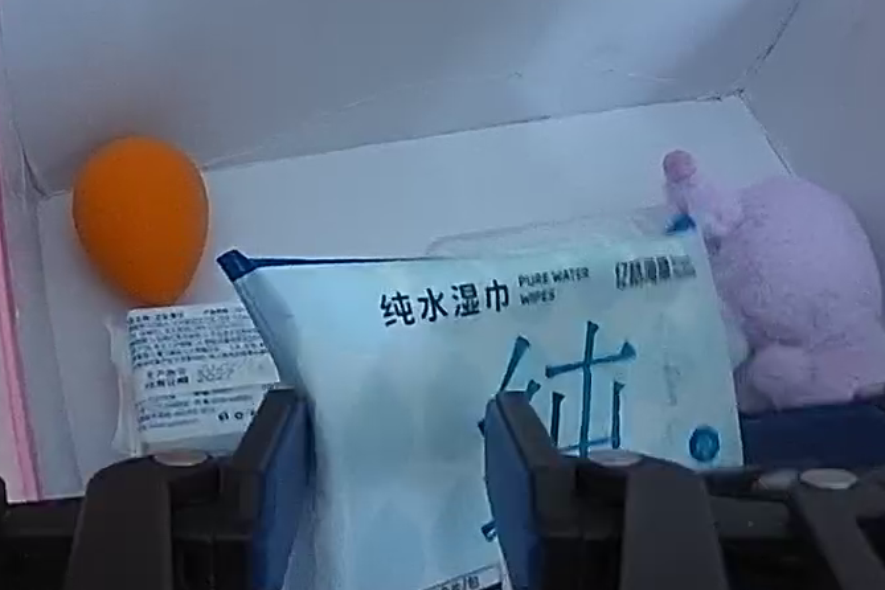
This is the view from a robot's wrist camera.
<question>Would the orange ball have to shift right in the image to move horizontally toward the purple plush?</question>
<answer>yes</answer>
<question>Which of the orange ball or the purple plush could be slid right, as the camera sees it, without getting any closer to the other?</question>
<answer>the purple plush</answer>
